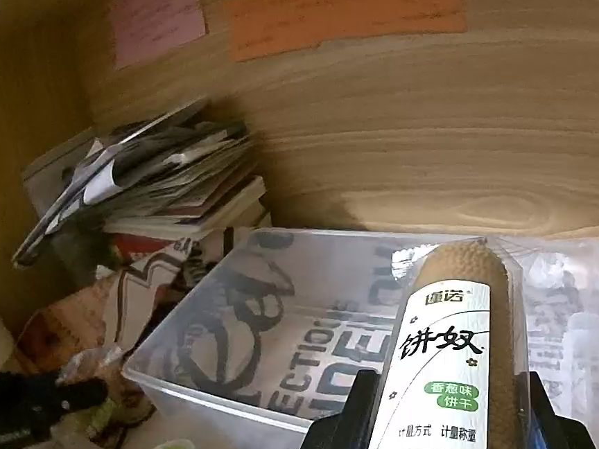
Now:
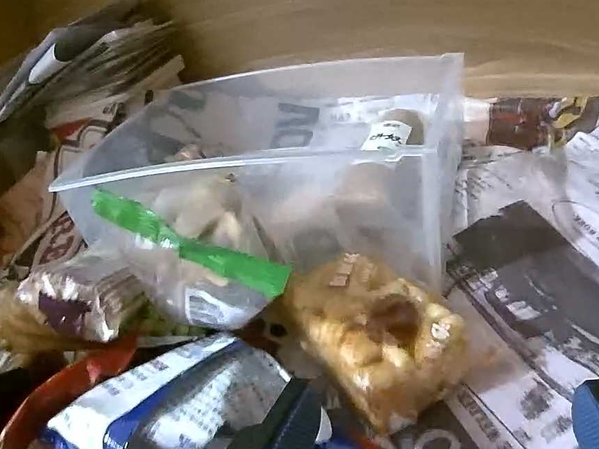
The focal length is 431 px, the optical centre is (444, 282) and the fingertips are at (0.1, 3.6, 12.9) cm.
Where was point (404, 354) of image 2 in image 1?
out of view
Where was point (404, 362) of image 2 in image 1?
out of view
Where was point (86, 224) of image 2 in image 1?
[169, 407]
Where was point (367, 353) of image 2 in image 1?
out of view
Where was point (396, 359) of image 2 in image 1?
out of view
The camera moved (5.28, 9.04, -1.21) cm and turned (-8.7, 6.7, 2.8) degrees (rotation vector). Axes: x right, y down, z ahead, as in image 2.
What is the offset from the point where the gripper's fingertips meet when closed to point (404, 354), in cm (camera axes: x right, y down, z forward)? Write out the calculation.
Match in image 1: out of view, so can't triangulate
Depth ≈ 13.7 cm
Right of the camera = (x - centre x) × depth / focal length = (404 - 444) × 13.7 / 431 = -1.3 cm
Down from the camera = (y - centre y) × depth / focal length = (354 - 282) × 13.7 / 431 = 2.3 cm
Offset = (right, down, depth) - fingertips = (-1.3, 2.3, 13.7) - (0.1, 3.6, 12.9) = (-1.4, -1.3, 0.8) cm
Would the fingertips close on that exact spot? maybe
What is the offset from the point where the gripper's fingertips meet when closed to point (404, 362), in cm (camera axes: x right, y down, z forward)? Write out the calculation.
Match in image 1: out of view, so can't triangulate
Depth ≈ 13.5 cm
Right of the camera = (x - centre x) × depth / focal length = (404 - 444) × 13.5 / 431 = -1.3 cm
Down from the camera = (y - centre y) × depth / focal length = (362 - 282) × 13.5 / 431 = 2.5 cm
Offset = (right, down, depth) - fingertips = (-1.3, 2.5, 13.5) - (0.1, 3.6, 12.9) = (-1.4, -1.1, 0.6) cm
Would the fingertips close on that exact spot? maybe
